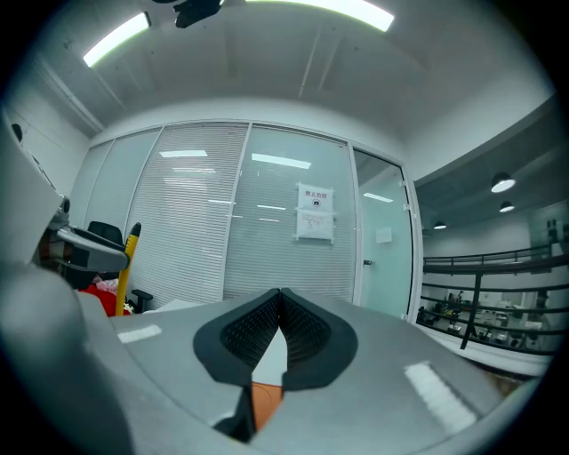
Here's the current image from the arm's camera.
Checking: how far is point (x=256, y=275) from my camera right now?
Answer:
37.2 in
depth of point (x=358, y=246)
Answer:
42.4 in
Relative to the camera, is point (x=196, y=296) farther off than point (x=345, y=243)? Return a boolean.
Answer:
false
